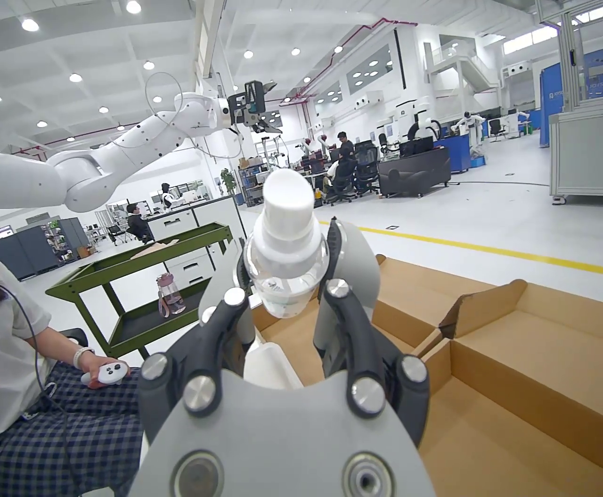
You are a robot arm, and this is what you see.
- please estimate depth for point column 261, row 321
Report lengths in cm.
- 53.7 cm.
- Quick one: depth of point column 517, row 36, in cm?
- 474.4 cm.
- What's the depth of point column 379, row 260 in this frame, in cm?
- 69.2 cm.
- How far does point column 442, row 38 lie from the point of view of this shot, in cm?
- 498.6 cm.
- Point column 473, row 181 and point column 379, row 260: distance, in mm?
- 4404 mm.
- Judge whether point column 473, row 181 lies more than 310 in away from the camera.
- No.
